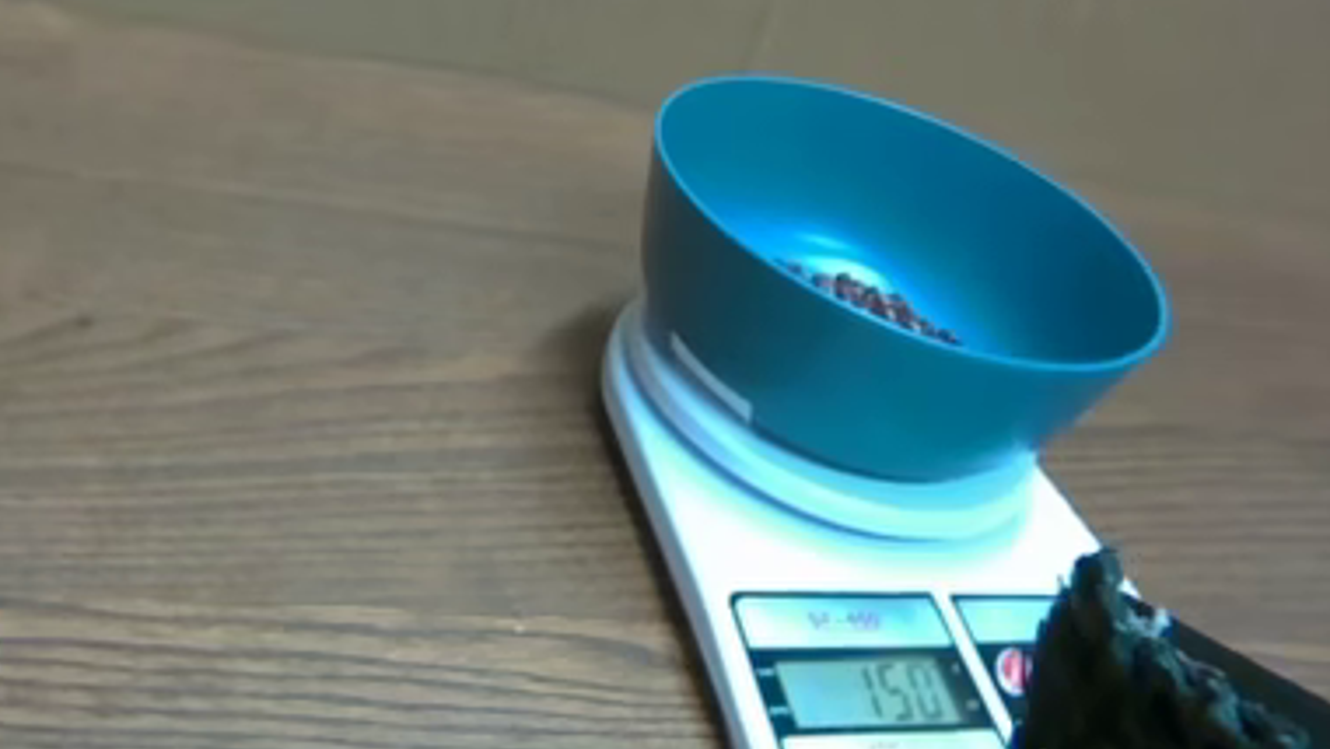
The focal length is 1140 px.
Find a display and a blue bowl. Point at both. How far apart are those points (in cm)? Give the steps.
Display: pixel (876, 691), depth ≈ 30.2 cm
Blue bowl: pixel (806, 176), depth ≈ 44.1 cm
Gap in the image plane ≈ 14.5 cm
Depth gap = 44.1 - 30.2 = 13.9 cm
Straight-line distance = sqrt(gap in the image plane^2 + depth gap^2) = sqrt(14.5^2 + 13.9^2) = 20.1 cm
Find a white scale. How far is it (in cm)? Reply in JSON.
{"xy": [869, 596], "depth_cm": 32.4}
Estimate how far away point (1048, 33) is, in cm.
68.4
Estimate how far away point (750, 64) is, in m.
0.662
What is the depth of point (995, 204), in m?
0.420
